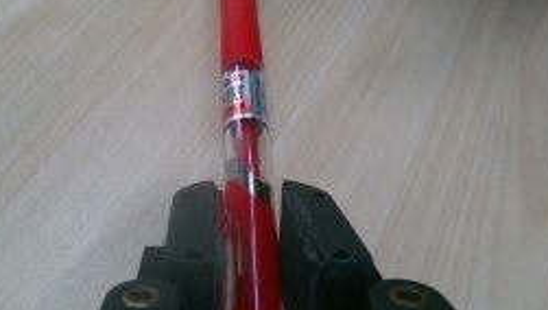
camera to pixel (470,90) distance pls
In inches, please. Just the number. 6.4
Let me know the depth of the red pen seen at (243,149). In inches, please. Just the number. 4.3
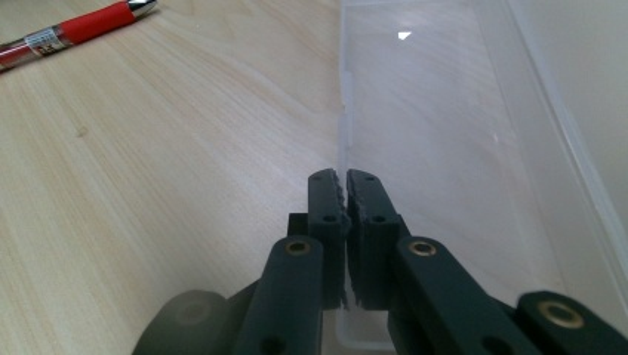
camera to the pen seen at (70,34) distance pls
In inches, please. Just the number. 7.1
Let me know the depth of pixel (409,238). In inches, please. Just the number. 2.9
